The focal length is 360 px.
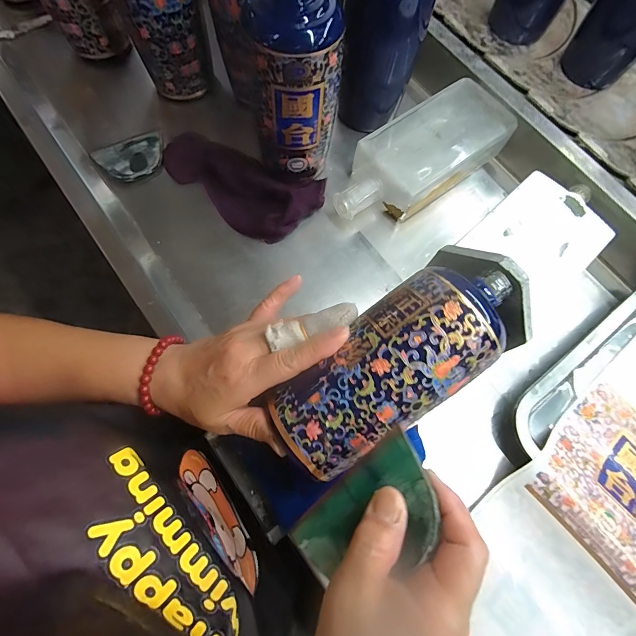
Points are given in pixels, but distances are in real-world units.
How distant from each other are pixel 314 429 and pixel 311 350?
51 millimetres

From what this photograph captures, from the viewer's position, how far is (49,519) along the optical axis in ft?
0.607

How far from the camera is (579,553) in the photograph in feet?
1.001

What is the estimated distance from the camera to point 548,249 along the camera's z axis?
361 mm

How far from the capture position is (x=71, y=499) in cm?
19.7

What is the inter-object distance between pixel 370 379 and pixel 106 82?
20.94 inches

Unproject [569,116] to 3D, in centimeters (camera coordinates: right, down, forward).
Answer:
(30.4, -24.4, 43.6)

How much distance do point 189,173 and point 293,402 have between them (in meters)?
0.305

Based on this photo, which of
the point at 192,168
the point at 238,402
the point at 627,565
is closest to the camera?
the point at 238,402

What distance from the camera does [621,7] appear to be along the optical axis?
0.383m

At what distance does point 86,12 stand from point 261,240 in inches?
13.00

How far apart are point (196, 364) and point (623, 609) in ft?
1.311

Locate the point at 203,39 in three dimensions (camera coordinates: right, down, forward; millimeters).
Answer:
(-129, -315, 407)

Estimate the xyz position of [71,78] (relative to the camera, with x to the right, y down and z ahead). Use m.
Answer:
(-0.329, -0.320, 0.481)

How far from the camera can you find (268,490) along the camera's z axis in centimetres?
30.5

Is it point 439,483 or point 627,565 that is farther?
point 627,565

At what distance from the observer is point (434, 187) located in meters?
0.391

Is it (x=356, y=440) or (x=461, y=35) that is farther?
(x=461, y=35)

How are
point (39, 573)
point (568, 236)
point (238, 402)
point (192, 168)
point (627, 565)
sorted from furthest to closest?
point (192, 168) → point (568, 236) → point (627, 565) → point (238, 402) → point (39, 573)

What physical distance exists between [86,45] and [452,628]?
64.7 cm

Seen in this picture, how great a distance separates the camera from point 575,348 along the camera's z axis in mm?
352

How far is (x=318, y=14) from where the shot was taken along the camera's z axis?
27.3 cm

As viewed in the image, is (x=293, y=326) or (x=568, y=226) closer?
(x=293, y=326)
